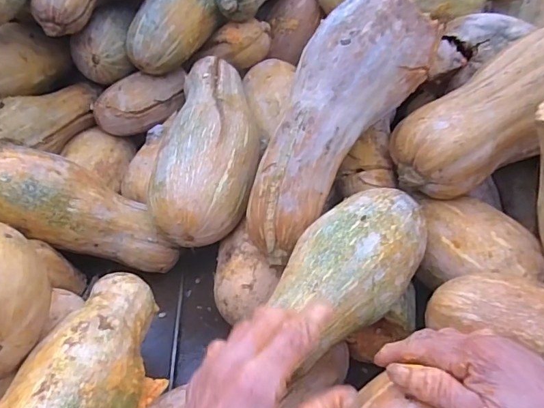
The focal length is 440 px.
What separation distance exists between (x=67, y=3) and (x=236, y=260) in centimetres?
46.1

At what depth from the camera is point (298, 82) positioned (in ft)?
1.774

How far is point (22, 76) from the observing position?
2.254 ft

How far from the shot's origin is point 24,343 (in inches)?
14.62

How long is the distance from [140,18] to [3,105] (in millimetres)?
257

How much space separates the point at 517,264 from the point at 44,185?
0.563 m

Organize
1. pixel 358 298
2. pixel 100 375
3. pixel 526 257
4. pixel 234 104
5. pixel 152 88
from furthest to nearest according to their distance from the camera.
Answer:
pixel 152 88 → pixel 234 104 → pixel 526 257 → pixel 358 298 → pixel 100 375

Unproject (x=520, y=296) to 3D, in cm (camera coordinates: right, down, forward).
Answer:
(21.7, 8.2, 42.4)

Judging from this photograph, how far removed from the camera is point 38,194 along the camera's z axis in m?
0.544

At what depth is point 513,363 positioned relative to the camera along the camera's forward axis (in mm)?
291

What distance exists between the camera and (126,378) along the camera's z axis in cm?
39.5

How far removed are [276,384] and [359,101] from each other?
0.360 m

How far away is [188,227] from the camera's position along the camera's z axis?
1.833ft

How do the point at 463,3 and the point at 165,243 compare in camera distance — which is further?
the point at 463,3

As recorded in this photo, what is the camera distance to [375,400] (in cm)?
32.7

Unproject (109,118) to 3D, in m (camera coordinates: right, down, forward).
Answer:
(-0.287, -0.150, 0.738)

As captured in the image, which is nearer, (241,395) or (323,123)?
(241,395)

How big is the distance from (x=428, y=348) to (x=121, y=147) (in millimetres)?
626

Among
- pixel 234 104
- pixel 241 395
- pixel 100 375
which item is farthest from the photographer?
pixel 234 104

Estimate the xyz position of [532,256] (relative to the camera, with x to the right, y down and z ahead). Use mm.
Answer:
(268, 55, 502)

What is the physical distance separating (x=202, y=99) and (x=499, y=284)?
0.430 meters

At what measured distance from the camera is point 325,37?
0.532 m
